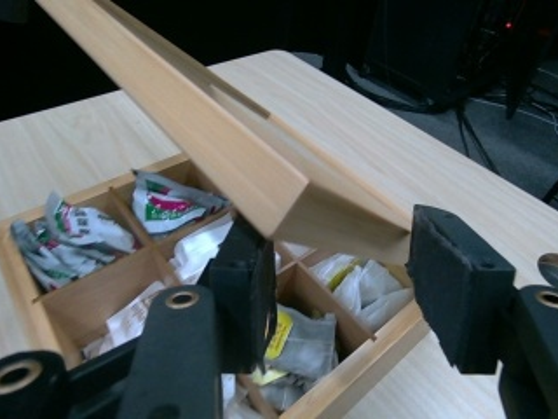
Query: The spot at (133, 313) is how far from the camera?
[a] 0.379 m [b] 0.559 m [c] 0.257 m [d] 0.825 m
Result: [c]
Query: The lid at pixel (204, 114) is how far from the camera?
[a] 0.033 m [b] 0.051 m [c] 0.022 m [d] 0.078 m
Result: [d]
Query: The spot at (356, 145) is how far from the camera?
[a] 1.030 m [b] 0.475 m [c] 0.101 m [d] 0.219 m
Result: [b]
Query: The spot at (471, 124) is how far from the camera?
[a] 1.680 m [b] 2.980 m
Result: [a]
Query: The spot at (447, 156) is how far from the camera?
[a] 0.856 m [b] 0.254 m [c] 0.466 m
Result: [c]
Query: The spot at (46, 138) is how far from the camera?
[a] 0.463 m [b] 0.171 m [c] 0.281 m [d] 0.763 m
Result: [a]
